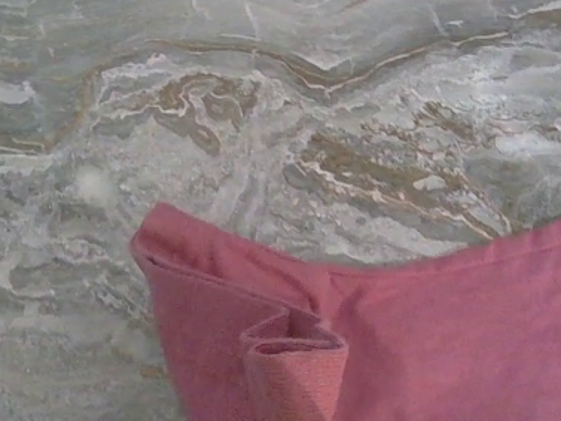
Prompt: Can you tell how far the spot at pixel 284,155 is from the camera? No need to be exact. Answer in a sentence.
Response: The spot at pixel 284,155 lies at roughly 285 mm from the camera.

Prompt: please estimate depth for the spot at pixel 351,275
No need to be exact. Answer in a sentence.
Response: The camera sees the spot at pixel 351,275 at a depth of 254 mm.

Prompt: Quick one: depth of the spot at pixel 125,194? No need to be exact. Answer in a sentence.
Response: The spot at pixel 125,194 lies at roughly 267 mm from the camera.

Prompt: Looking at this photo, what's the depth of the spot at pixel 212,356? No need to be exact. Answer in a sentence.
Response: The depth of the spot at pixel 212,356 is 212 mm.

